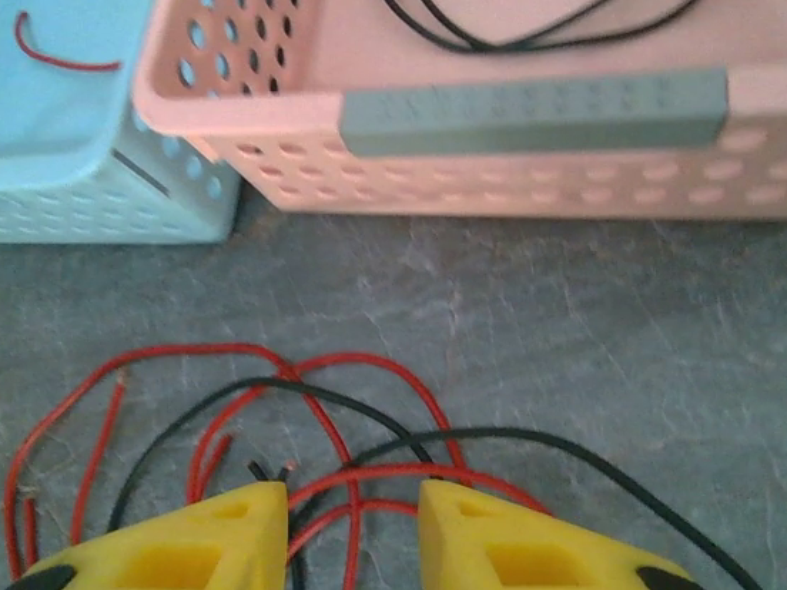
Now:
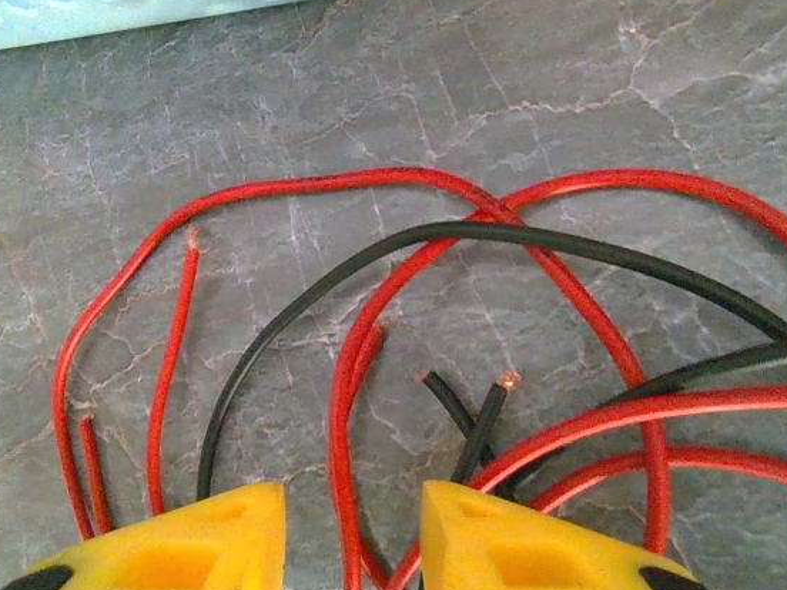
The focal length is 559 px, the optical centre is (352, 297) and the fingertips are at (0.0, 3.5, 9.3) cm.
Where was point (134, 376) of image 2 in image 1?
[69, 468]
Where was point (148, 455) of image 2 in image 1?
[74, 521]
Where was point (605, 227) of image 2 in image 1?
[345, 383]
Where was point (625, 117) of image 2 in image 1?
[358, 325]
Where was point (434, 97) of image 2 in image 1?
[268, 305]
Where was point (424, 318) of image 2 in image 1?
[253, 430]
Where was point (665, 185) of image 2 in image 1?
[374, 362]
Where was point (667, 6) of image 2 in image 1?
[380, 272]
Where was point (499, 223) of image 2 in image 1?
[290, 379]
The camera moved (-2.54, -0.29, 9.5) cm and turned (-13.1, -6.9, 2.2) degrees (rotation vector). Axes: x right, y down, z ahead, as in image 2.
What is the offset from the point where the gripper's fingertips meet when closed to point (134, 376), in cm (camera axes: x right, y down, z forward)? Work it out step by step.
Same point in image 1: (69, 468)
Lens distortion: small
Corrected for the turn = (69, 468) rotated by (13.1, 6.9, -2.2) degrees = (163, 339)
Parallax in y = 339 - 376 = -37 px
Pixels from centre = 339 - 297 = 42 px
Depth = (focal length * move down - pixels from centre * move ahead) / parallax = (559 * (-0.29) - 42 * 9.5) / (-37) = (-162.11 - 399) / (-37) = -561.11 / (-37) = 15.2 cm
Right of the camera = (x - centre x) * depth / focal length = (134 - 352) * 15.2 / 559 = -5.9 cm
Down from the camera = (y - centre y) * depth / focal length = (376 - 297) * 15.2 / 559 = 2.1 cm
Offset = (right, down, depth) - fingertips = (-5.9, 2.1, 15.2) - (0.0, 3.5, 9.3) = (-5.9, -1.4, 5.9) cm
Would the fingertips close on that exact spot? no
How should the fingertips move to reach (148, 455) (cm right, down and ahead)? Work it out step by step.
Same point in image 1: (74, 521)
Lens distortion: small
Corrected for the turn = (74, 521) rotated by (13.1, 6.9, -2.2) degrees = (173, 384)
Parallax in y = 384 - 455 = -71 px
Pixels from centre = 384 - 297 = 87 px
Depth = (focal length * move down - pixels from centre * move ahead) / parallax = (559 * (-0.29) - 87 * 9.5) / (-71) = (-162.11 - 826.5) / (-71) = -988.61 / (-71) = 13.9 cm
Right of the camera = (x - centre x) * depth / focal length = (148 - 352) * 13.9 / 559 = -5.1 cm
Down from the camera = (y - centre y) * depth / focal length = (455 - 297) * 13.9 / 559 = 3.9 cm
Offset = (right, down, depth) - fingertips = (-5.1, 3.9, 13.9) - (0.0, 3.5, 9.3) = (-5.1, 0.4, 4.6) cm
Would the fingertips close on that exact spot? no
